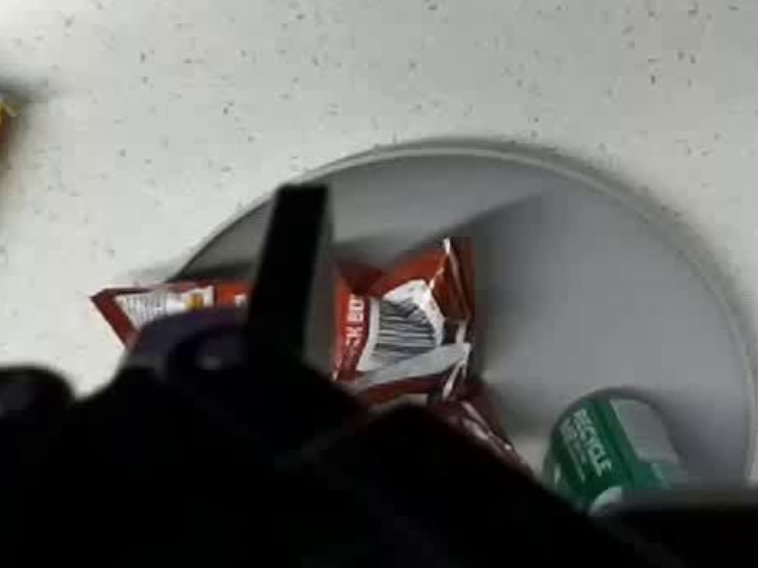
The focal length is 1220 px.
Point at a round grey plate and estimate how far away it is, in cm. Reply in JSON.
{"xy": [602, 305], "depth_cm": 49.5}
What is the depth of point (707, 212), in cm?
48.9
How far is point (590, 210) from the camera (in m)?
0.48
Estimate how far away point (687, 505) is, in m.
0.10
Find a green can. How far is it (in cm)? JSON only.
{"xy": [610, 442], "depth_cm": 48.4}
